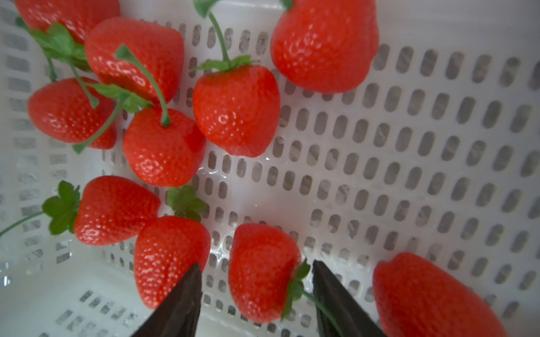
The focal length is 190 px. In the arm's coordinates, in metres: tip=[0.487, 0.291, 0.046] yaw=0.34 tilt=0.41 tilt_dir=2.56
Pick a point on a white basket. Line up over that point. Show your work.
White basket: at (398, 165)
Spot straight below the gripper: (260, 273)
Gap right in the picture ~ 0.064 m
Gap up in the picture ~ 0.052 m
Picture right, in the arm's axes = (cos(yaw), sin(yaw)) = (cos(0.34), sin(0.34)) = (0.943, 0.333)
Picture up, in the arm's axes = (-sin(yaw), cos(yaw)) = (-0.333, 0.943)
Move = gap right * picture right + gap up * picture up = 0.064 * (0.943, 0.333) + 0.052 * (-0.333, 0.943) = (0.043, 0.070) m
Goal = tip + move = (0.487, 0.291) + (0.043, 0.070) = (0.530, 0.361) m
Distance to move = sqrt(0.043**2 + 0.070**2) = 0.082 m
Lined up before moving (within 0.02 m)? 0.082 >= 0.02, so no
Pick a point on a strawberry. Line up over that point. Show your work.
Strawberry: at (325, 36)
Spot straight below the gripper: (260, 273)
Gap right in the picture ~ 0.025 m
Gap up in the picture ~ 0.096 m
Picture right, in the arm's axes = (cos(yaw), sin(yaw)) = (cos(0.34), sin(0.34)) = (0.943, 0.333)
Picture up, in the arm's axes = (-sin(yaw), cos(yaw)) = (-0.333, 0.943)
Move = gap right * picture right + gap up * picture up = 0.025 * (0.943, 0.333) + 0.096 * (-0.333, 0.943) = (-0.008, 0.099) m
Goal = tip + move = (0.487, 0.291) + (-0.008, 0.099) = (0.479, 0.390) m
Distance to move = sqrt((-0.008)**2 + 0.099**2) = 0.099 m
Lined up before moving (within 0.02 m)? 0.099 >= 0.02, so no
